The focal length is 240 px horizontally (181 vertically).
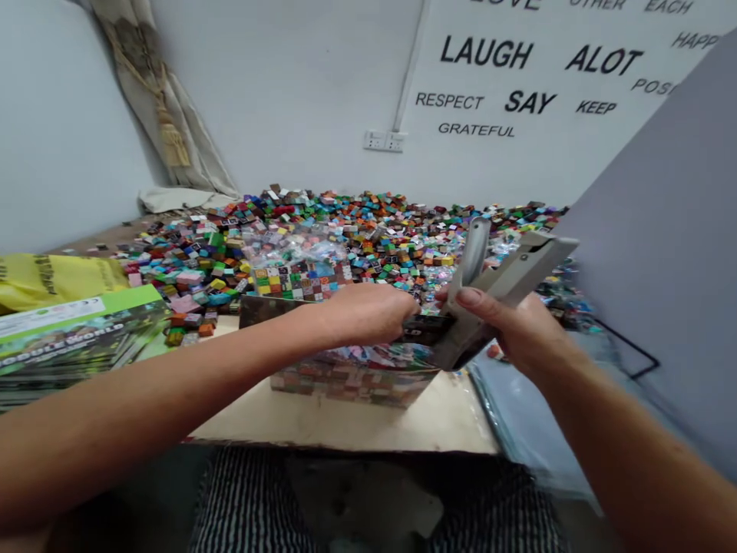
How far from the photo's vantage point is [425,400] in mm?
382

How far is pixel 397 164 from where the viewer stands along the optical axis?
1151 mm

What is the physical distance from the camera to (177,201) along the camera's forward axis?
985mm

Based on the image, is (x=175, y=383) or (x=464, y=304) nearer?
(x=175, y=383)

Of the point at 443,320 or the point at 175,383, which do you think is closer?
the point at 175,383

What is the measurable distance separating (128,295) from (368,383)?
431mm

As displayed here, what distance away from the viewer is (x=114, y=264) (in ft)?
1.558

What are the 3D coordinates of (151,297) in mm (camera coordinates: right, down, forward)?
(-369, 46, 374)

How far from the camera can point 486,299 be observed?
0.190 m

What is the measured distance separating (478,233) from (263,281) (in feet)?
1.185

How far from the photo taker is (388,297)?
20.9 cm

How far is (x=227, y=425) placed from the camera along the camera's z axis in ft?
0.959

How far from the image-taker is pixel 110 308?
1.113 feet

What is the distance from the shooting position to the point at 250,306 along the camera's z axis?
0.235 m

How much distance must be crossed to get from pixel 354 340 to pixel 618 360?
588mm

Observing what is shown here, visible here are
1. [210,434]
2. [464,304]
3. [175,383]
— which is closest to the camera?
[175,383]

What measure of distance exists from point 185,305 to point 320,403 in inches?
13.33

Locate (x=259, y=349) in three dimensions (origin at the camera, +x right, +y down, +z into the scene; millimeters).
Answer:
(-66, 59, 140)

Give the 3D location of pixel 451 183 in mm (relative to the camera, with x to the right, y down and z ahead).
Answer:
(391, -585, 1231)

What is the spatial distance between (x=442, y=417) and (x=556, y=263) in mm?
334

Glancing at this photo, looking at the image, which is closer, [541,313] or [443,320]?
[541,313]

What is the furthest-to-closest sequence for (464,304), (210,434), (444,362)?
(210,434)
(444,362)
(464,304)

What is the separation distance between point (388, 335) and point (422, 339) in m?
0.099
